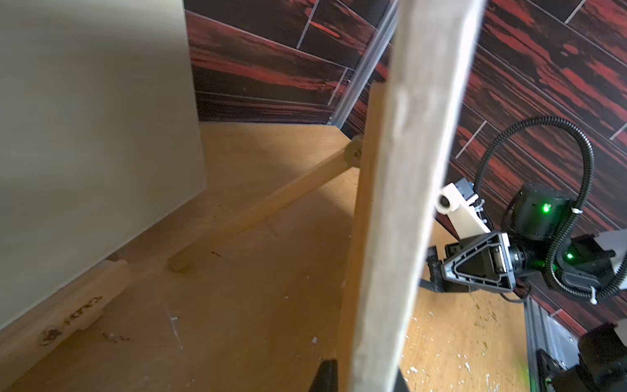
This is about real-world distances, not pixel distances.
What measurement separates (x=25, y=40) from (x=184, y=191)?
0.15 metres

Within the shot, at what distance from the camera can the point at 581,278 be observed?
30.7 centimetres

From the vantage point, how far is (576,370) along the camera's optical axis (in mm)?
384

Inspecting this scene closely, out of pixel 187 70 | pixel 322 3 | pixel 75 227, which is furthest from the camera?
pixel 322 3

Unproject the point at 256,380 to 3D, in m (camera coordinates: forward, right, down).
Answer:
(0.256, -0.051, 0.160)

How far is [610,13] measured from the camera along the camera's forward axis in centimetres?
48.8

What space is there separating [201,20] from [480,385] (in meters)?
0.64

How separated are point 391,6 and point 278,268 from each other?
68.6 cm

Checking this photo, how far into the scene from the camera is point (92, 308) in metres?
0.21

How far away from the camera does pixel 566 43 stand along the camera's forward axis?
53.2 cm

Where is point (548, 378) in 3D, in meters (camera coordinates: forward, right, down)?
(0.423, 0.418, 0.304)

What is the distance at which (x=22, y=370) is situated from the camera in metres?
0.18

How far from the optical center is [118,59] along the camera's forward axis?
0.713ft

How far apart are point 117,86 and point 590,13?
79.0cm

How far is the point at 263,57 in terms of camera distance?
0.55 m

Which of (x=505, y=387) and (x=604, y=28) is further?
(x=604, y=28)

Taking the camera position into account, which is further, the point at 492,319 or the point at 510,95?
the point at 510,95

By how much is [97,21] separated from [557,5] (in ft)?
2.50

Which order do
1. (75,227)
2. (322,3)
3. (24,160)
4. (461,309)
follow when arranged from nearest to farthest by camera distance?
(24,160), (75,227), (461,309), (322,3)

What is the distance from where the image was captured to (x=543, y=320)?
1.936 feet

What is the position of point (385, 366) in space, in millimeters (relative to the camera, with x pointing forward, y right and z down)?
(49, 14, 30)

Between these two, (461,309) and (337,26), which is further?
(337,26)

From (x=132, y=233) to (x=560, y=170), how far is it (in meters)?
0.79
